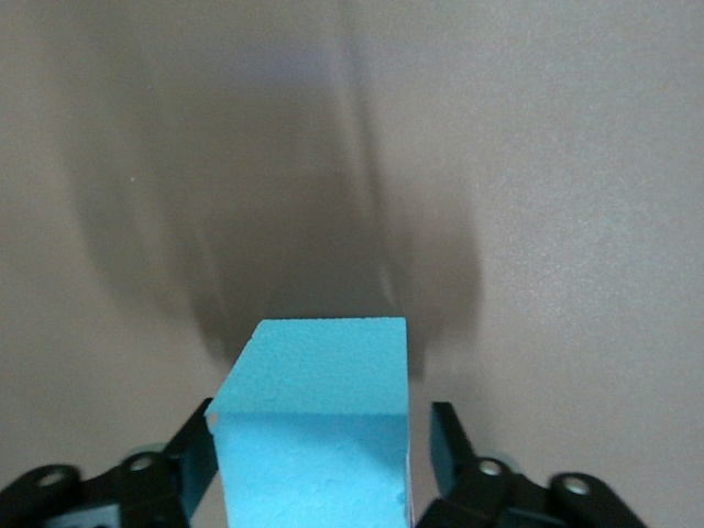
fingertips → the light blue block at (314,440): 51mm
